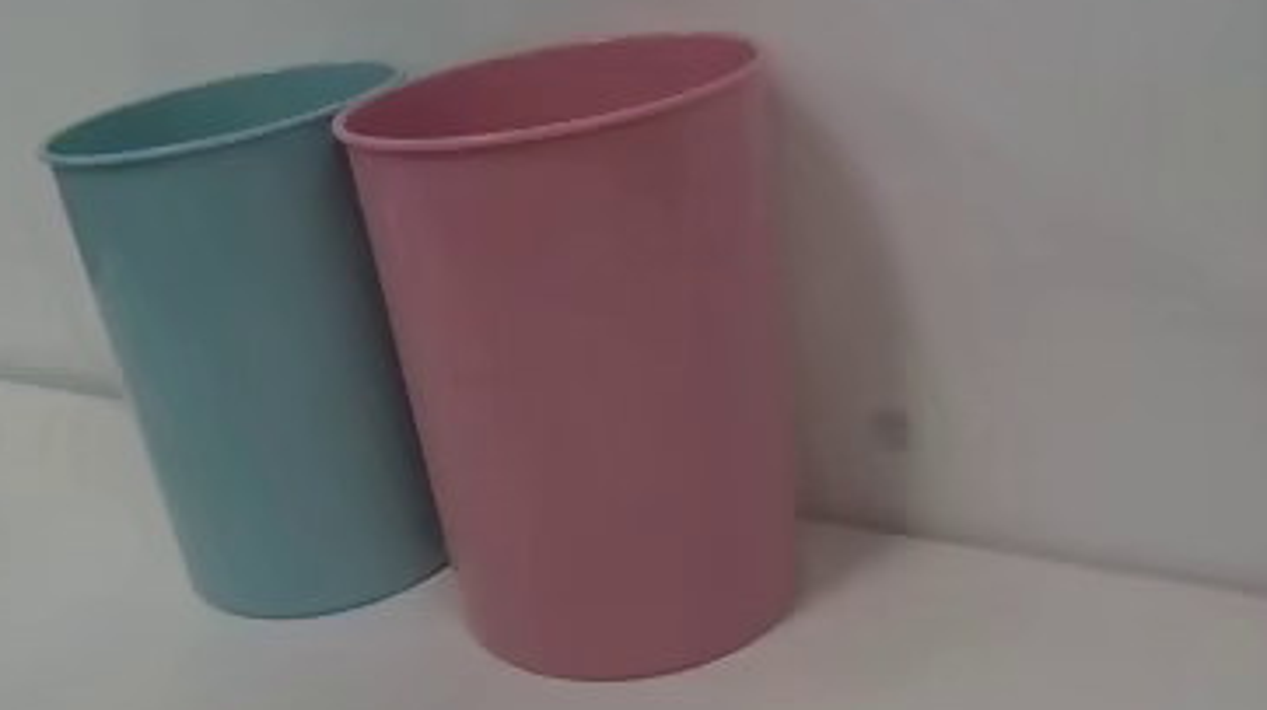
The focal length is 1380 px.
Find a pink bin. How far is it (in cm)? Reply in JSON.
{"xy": [586, 302], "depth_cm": 47.3}
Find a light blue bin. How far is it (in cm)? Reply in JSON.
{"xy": [236, 288], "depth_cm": 55.7}
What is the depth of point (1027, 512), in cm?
56.7
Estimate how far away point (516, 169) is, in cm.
45.1
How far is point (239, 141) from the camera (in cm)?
53.3
